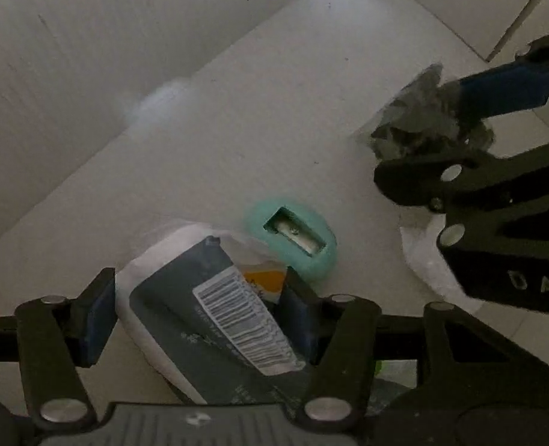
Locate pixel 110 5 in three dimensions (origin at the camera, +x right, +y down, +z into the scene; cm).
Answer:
(-5.5, -7.4, 13.3)

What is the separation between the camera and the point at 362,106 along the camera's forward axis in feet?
0.711

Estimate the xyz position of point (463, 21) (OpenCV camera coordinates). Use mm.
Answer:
(111, -107, 219)

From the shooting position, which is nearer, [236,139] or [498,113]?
[498,113]

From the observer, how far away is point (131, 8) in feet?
0.469

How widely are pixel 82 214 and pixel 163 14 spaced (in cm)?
9.6

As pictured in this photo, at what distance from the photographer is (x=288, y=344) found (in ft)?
0.384

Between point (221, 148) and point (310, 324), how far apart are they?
119 millimetres

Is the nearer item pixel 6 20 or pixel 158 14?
pixel 6 20

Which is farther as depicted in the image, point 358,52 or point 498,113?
point 358,52

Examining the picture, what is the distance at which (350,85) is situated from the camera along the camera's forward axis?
21.9 centimetres

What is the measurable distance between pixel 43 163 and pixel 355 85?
15.4 cm

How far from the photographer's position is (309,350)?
4.21 inches

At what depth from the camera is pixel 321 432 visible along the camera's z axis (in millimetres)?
60

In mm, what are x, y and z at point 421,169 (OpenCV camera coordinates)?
(49, -16, 142)

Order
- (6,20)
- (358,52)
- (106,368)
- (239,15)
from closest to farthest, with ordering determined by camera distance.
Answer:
(6,20) → (106,368) → (239,15) → (358,52)

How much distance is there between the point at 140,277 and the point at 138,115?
0.109 meters

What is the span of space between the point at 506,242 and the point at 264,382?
0.232 ft

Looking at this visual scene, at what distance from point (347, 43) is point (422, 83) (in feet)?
0.227

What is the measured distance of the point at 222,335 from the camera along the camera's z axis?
0.119 meters

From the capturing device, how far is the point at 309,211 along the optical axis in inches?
7.14

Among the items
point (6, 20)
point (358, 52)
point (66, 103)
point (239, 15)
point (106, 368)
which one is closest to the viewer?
point (6, 20)

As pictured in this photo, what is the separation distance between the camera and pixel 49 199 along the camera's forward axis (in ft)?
0.626
